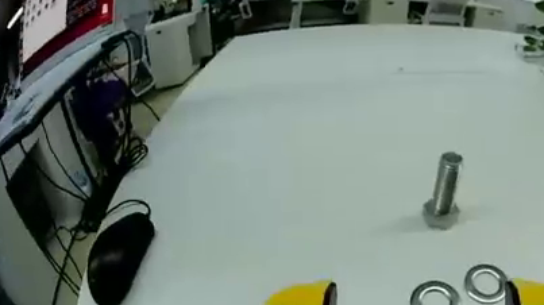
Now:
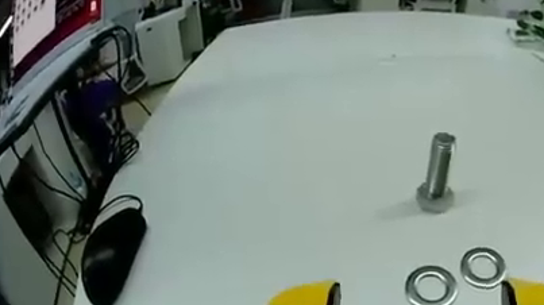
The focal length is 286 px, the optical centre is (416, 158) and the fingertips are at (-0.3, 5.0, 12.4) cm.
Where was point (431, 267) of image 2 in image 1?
[435, 283]
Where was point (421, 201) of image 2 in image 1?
[428, 218]
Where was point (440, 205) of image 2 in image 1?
[446, 222]
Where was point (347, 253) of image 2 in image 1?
[353, 263]
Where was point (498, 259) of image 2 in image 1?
[501, 276]
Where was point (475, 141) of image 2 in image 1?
[482, 158]
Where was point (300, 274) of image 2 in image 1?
[299, 278]
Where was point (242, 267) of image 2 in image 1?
[248, 274]
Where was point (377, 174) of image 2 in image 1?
[384, 190]
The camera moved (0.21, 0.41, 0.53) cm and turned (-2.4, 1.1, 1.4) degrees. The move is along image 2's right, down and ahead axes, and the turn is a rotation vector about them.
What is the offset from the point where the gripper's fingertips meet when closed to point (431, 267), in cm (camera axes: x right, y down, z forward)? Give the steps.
Match in image 1: (435, 283)
Lens distortion: small
Corrected for the turn = (435, 283) rotated by (2.4, -1.1, -1.4) degrees = (432, 268)
Shift in x = 432 − 431 = 1 px, too small to triangulate
Depth ≈ 20.3 cm
Right of the camera ≈ 1.1 cm
Down from the camera ≈ 8.2 cm
From the fingertips = (right, down, depth) − fingertips = (1.1, 8.2, 20.3) − (-0.3, 5.0, 12.4) = (1.4, 3.2, 7.9) cm
Between the fingers? no
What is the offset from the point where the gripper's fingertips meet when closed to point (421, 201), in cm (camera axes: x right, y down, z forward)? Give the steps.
Match in image 1: (428, 218)
Lens distortion: small
Corrected for the turn = (428, 218) rotated by (2.4, -1.1, -1.4) degrees = (424, 205)
Shift in y = 205 − 201 = 4 px, too small to triangulate
Depth ≈ 24.6 cm
Right of the camera = (x − centre x) × depth ÷ focal length = (421 − 416) × 24.6 ÷ 286 = 0.4 cm
Down from the camera = (y − centre y) × depth ÷ focal length = (201 − 158) × 24.6 ÷ 286 = 3.7 cm
From the fingertips = (right, down, depth) − fingertips = (0.4, 3.7, 24.6) − (-0.3, 5.0, 12.4) = (0.7, -1.3, 12.2) cm
Between the fingers? no
